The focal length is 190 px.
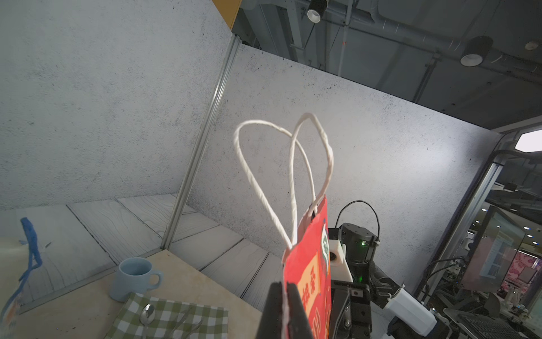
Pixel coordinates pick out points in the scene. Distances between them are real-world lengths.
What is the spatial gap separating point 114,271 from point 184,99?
1.979 ft

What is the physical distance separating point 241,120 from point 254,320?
2.409ft

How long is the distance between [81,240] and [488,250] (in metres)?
1.174

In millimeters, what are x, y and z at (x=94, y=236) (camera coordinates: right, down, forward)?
(-562, 162, 577)

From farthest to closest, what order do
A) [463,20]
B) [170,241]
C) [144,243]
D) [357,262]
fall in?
[463,20] → [170,241] → [144,243] → [357,262]

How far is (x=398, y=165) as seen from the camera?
68.3cm

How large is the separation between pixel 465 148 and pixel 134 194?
3.751 ft

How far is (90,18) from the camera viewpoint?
1.278 feet

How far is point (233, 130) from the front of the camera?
811mm

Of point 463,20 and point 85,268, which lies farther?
point 463,20

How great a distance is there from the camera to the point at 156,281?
2.198 feet

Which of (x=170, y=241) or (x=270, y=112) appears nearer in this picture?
(x=270, y=112)

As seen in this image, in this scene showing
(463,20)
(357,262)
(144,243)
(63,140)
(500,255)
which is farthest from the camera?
(463,20)

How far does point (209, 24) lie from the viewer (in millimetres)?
644

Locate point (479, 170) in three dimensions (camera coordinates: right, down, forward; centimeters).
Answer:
(67.3, -3.1, 62.9)

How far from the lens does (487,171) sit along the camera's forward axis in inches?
23.79

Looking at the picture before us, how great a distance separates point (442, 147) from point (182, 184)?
101.5cm

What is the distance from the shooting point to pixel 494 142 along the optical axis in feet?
2.032

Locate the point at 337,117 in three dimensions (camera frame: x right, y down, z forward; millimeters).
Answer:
(230, -221, 722)

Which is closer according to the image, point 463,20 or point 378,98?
point 378,98

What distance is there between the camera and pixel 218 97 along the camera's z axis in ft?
2.588

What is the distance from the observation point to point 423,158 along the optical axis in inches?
26.18

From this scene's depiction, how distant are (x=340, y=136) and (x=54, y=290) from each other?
975 millimetres
